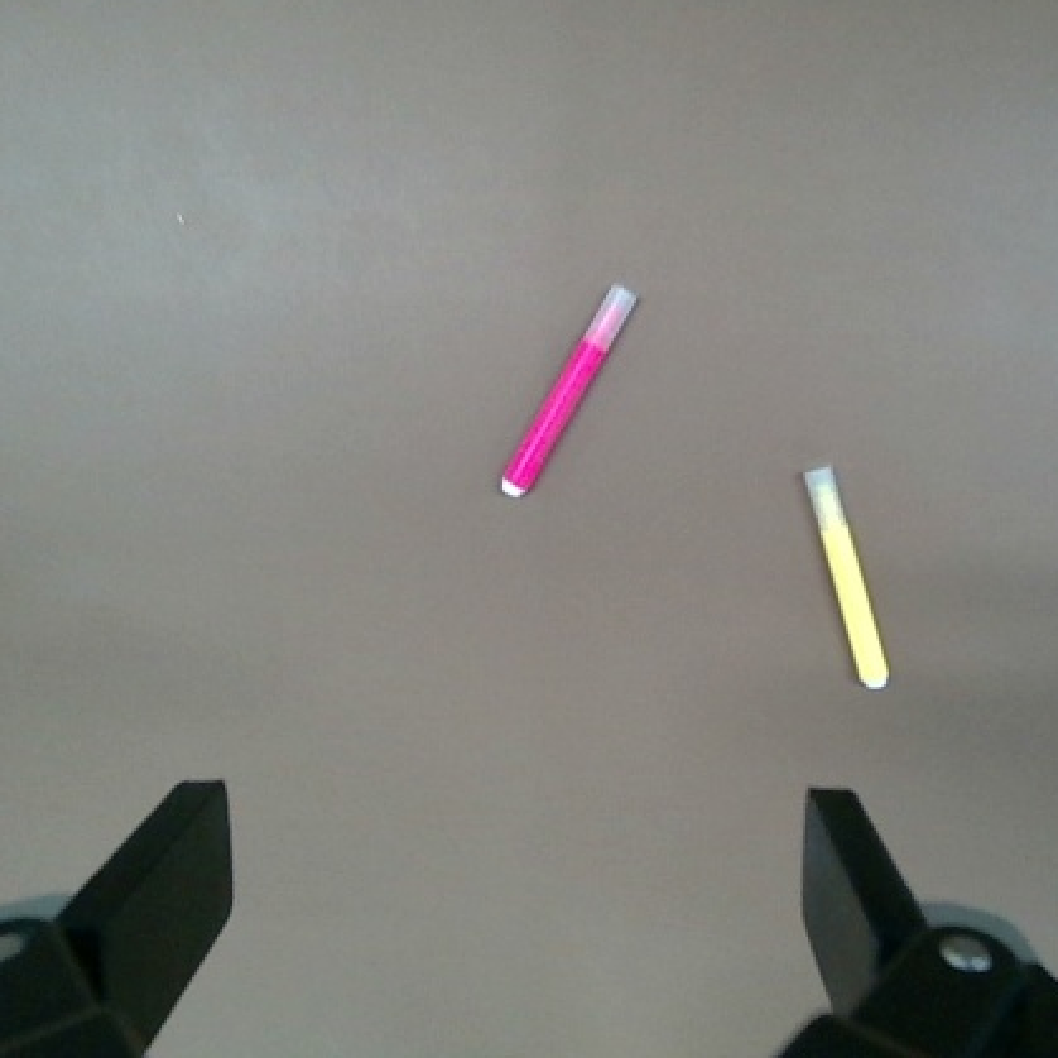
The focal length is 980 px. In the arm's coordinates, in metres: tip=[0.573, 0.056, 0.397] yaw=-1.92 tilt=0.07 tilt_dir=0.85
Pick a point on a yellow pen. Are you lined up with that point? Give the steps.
Yellow pen: pixel (824, 488)
Where the gripper would land: (611, 495)
Error right in the picture ≈ 0.121 m
Error up in the picture ≈ 0.005 m
Picture right, in the arm's axes = (cos(yaw), sin(yaw)) = (cos(-1.92), sin(-1.92)) = (-0.342, -0.940)
Picture up, in the arm's axes = (-sin(yaw), cos(yaw)) = (0.940, -0.342)
Move = error right × picture right + error up × picture up = 0.121 × (-0.342, -0.940) + 0.005 × (0.940, -0.342) = (-0.037, -0.115) m
Target = tip + move = (0.573, 0.056) + (-0.037, -0.115) = (0.536, -0.059) m
Length of the move = √((-0.037)² + (-0.115)²) = 0.121 m
Lined up (within 0.02 m)? 0.121 ≥ 0.02, so no
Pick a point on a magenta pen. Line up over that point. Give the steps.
Magenta pen: pixel (589, 357)
Where the gripper would land: (611, 495)
Error right in the picture ≈ -0.011 m
Error up in the picture ≈ 0.080 m
Picture right, in the arm's axes = (cos(yaw), sin(yaw)) = (cos(-1.92), sin(-1.92)) = (-0.342, -0.940)
Picture up, in the arm's axes = (-sin(yaw), cos(yaw)) = (0.940, -0.342)
Move = error right × picture right + error up × picture up = -0.011 × (-0.342, -0.940) + 0.080 × (0.940, -0.342) = (0.079, -0.017) m
Target = tip + move = (0.573, 0.056) + (0.079, -0.017) = (0.652, 0.039) m
Length of the move = √(0.079² + (-0.017)²) = 0.081 m
Lined up already (within 0.02 m)? 0.081 ≥ 0.02, so no
